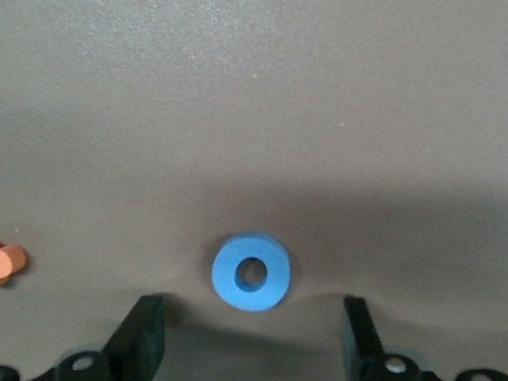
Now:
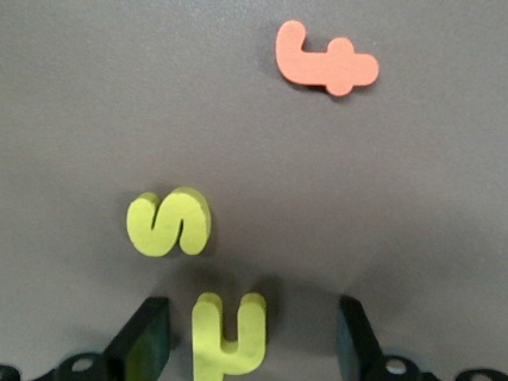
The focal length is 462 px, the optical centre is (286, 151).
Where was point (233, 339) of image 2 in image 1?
out of view
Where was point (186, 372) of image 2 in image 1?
out of view
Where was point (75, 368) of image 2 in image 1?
on the gripper
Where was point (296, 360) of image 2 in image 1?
out of view
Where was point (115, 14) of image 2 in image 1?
out of view
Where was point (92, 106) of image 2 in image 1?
out of view
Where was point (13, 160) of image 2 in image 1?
out of view
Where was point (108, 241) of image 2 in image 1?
out of view
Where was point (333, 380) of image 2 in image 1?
out of view
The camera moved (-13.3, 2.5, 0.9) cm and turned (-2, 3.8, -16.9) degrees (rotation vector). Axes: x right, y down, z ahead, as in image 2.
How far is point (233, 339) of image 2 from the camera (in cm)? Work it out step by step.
In image 1: out of view, so can't triangulate
Depth by eye ≈ 15.3 cm
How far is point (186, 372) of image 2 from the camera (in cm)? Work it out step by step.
In image 1: out of view, so can't triangulate
Depth by eye ≈ 15.6 cm
